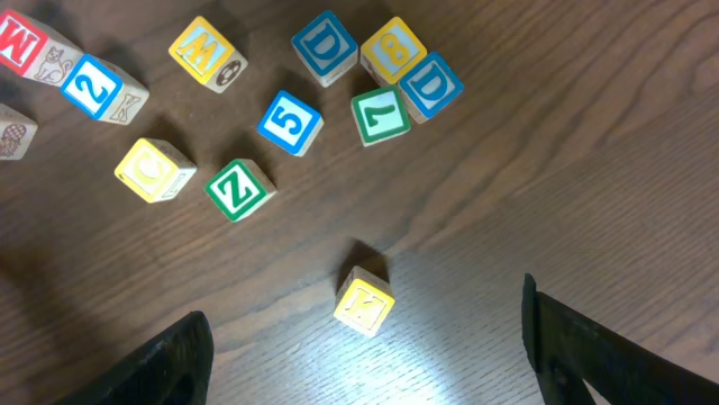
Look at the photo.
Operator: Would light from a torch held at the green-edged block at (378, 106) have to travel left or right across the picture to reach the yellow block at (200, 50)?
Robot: left
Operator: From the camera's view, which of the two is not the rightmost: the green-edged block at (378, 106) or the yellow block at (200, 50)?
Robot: the yellow block
